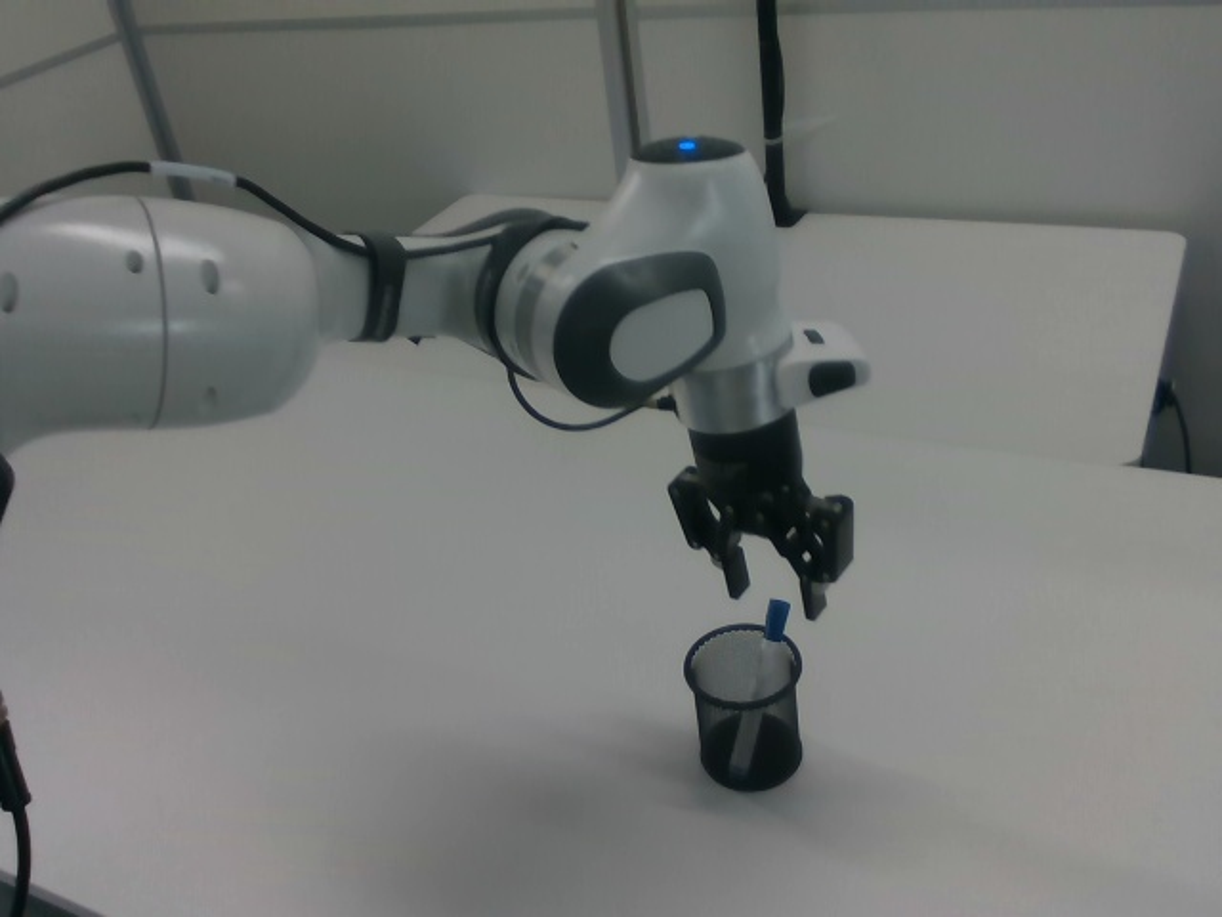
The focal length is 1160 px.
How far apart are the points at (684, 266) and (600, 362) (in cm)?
7.4
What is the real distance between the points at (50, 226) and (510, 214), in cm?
31.2
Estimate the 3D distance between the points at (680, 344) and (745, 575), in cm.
27.8
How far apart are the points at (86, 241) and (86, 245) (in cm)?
0.2
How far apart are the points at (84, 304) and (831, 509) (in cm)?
48.1
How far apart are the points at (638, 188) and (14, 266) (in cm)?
33.2
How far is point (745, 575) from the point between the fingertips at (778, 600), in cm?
3.3
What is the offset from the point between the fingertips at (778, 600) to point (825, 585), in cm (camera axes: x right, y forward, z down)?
2.9, -3.8, -1.6
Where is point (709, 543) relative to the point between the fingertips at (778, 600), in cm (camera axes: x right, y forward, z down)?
-5.2, -0.1, -4.3
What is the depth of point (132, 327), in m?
0.504
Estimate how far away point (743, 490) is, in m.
0.776
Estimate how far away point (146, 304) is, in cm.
50.6
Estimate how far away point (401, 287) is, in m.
0.696
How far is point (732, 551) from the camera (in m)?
0.870
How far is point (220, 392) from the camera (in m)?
0.535
